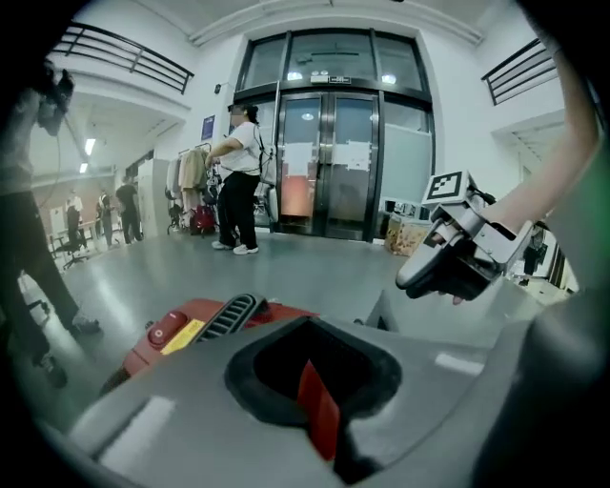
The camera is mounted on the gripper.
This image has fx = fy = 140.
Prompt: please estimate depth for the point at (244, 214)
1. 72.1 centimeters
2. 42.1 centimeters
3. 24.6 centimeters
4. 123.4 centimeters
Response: 4.

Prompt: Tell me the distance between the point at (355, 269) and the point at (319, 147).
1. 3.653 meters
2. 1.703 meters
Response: 2.

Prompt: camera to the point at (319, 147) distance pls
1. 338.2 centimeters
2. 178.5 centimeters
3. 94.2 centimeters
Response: 2.

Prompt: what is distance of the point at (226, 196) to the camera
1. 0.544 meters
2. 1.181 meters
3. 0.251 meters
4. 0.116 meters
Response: 2.

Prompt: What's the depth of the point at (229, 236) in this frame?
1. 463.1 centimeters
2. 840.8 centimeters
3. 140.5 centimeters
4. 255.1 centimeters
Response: 3.

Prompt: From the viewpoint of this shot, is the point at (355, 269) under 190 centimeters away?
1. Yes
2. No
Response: 1.

